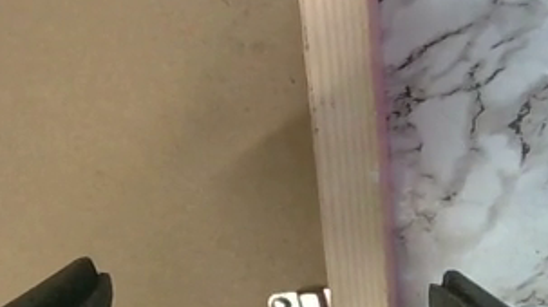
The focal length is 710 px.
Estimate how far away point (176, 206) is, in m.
0.193
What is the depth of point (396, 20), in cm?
17.1
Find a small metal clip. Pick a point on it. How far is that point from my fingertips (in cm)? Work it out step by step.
Where the fingertips would meet: pixel (267, 291), depth: about 14.9 cm
Small metal clip: pixel (308, 302), depth: about 19.2 cm
Forward = object depth - fingertip depth = 19.2 - 14.9 = 4.3 cm
Right of the fingertips: about 0.9 cm
Down from the fingertips: about 0.9 cm
Total distance = sqrt(forward^2 + right^2 + down^2) = sqrt(4.3^2 + 0.9^2 + 0.9^2) = 4.5 cm
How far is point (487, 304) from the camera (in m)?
0.119
